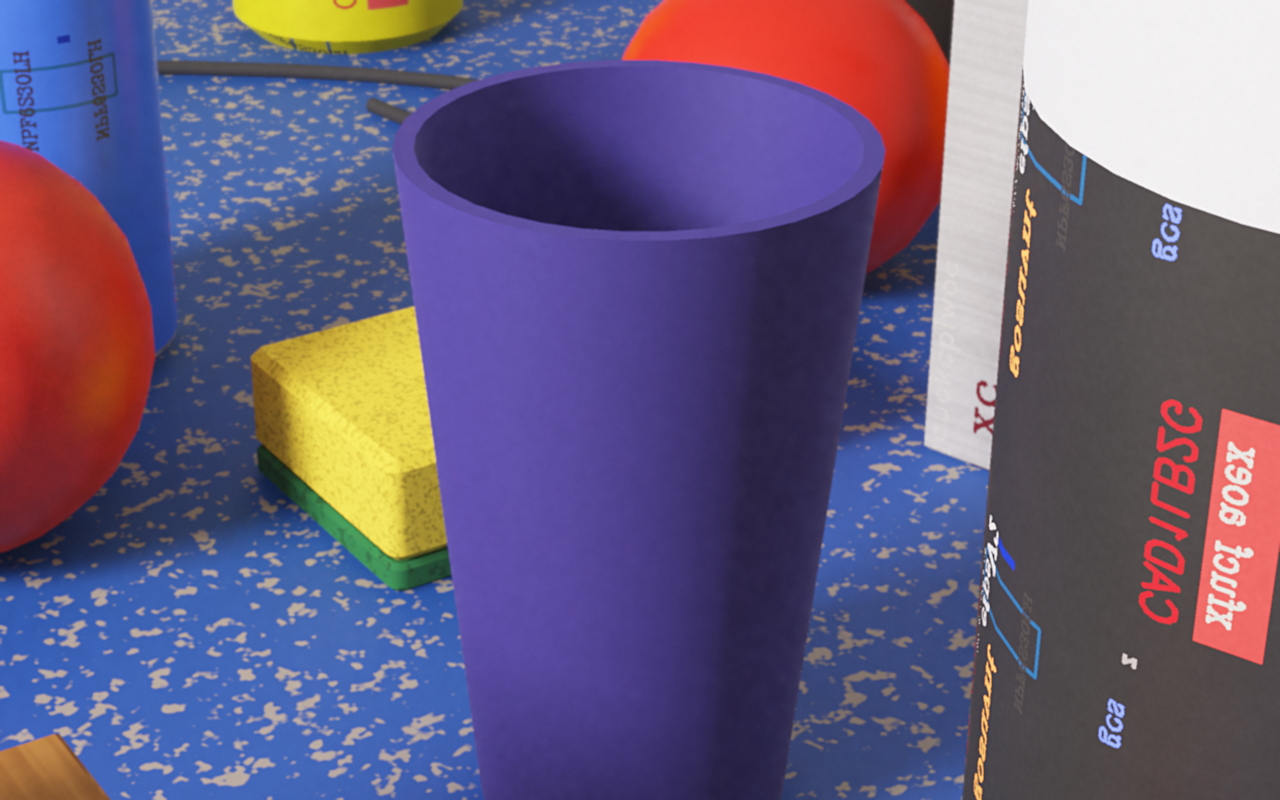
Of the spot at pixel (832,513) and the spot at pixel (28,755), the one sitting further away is the spot at pixel (832,513).
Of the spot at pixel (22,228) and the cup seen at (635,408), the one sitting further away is the spot at pixel (22,228).
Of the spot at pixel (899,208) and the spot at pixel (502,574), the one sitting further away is the spot at pixel (899,208).
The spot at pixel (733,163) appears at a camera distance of 0.40 m.
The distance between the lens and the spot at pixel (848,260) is 0.36 m.
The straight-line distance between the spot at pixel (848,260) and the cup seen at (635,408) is 0.04 m.
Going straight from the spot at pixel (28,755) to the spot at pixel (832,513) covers 0.19 m.
